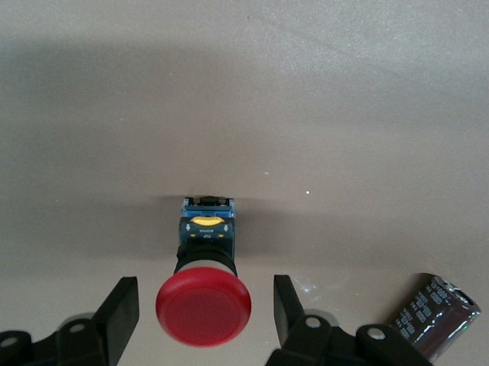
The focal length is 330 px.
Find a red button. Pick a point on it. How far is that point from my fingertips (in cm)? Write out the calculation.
Where the fingertips would meet: at (206, 290), depth: about 16.4 cm
Red button: at (202, 302), depth: about 12.5 cm
Forward = object depth - fingertip depth = 12.5 - 16.4 = -3.9 cm
Right of the fingertips: about 0.1 cm
Down from the fingertips: about -1.0 cm
Straight-line distance = sqrt(forward^2 + right^2 + down^2) = sqrt((-3.9)^2 + 0.1^2 + (-1.0)^2) = 4.0 cm
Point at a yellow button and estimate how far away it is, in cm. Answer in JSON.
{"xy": [206, 221], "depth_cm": 16.0}
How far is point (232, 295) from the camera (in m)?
0.125
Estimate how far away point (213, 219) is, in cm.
16.1
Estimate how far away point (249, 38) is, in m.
0.166
